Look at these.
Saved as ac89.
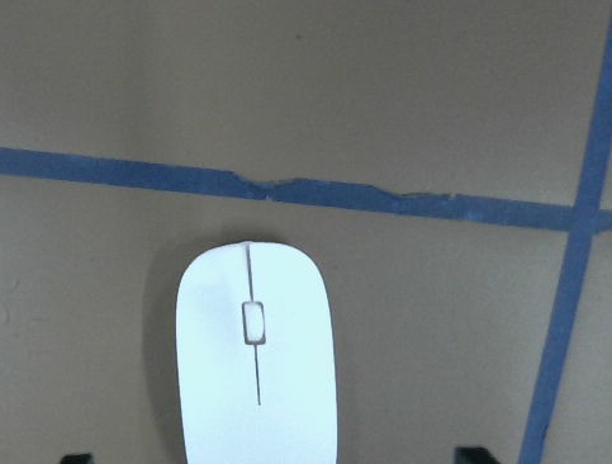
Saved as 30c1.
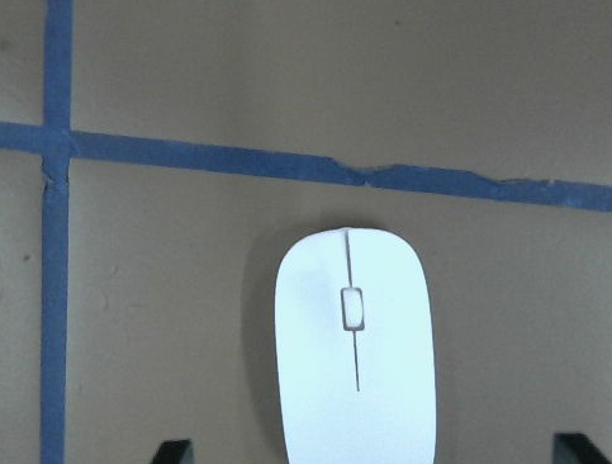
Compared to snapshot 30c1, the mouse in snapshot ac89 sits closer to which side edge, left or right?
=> Left
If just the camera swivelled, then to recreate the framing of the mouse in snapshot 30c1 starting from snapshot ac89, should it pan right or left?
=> Left
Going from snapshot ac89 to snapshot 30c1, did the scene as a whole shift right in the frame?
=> Yes
